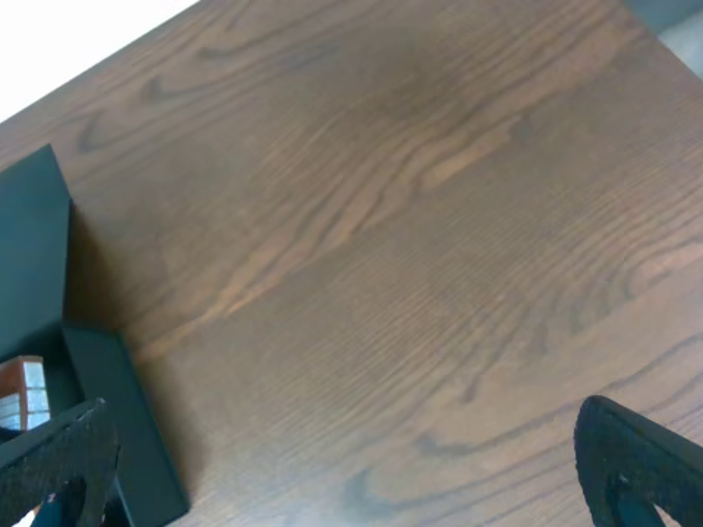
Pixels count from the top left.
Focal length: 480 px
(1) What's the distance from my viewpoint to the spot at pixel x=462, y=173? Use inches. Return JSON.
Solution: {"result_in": 17.8}
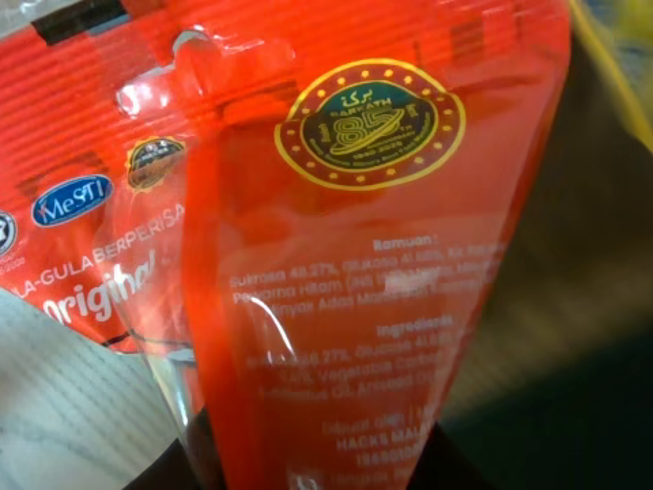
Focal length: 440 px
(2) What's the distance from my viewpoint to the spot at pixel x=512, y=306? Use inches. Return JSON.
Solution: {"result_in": 7.1}
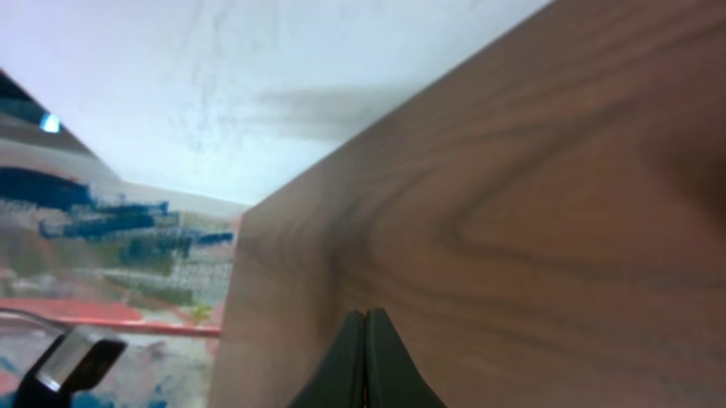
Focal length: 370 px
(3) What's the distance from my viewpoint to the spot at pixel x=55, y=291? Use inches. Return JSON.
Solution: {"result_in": 39.7}
